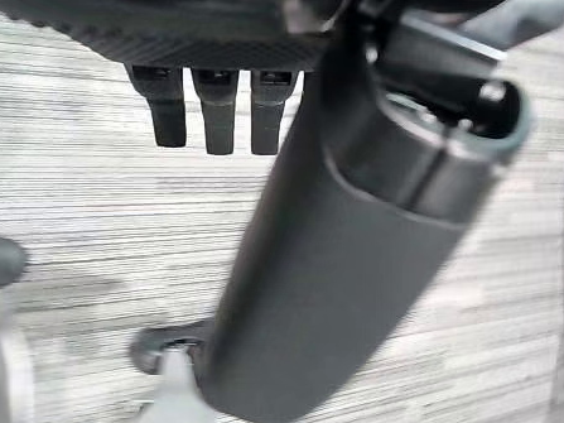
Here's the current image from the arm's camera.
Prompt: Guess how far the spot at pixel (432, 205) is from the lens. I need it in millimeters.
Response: About 54 mm.

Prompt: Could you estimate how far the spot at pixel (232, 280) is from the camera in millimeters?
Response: About 72 mm.

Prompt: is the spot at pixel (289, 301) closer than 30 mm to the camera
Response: No.

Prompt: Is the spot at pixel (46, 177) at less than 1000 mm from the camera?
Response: Yes.

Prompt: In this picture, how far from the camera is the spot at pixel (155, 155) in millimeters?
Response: About 589 mm.

